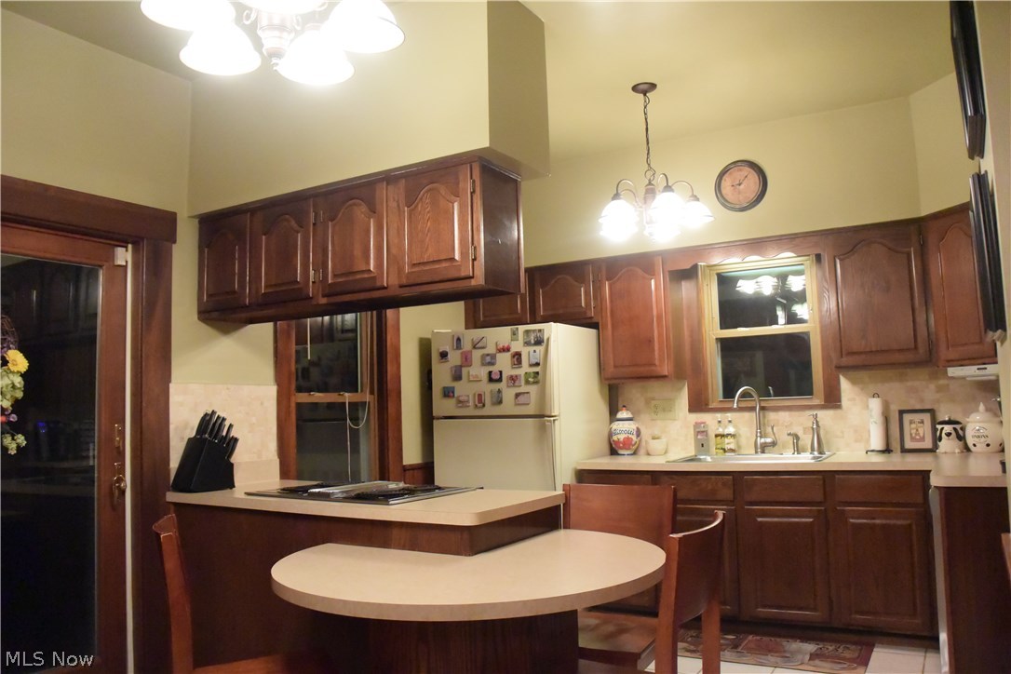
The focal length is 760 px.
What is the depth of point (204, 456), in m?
3.342
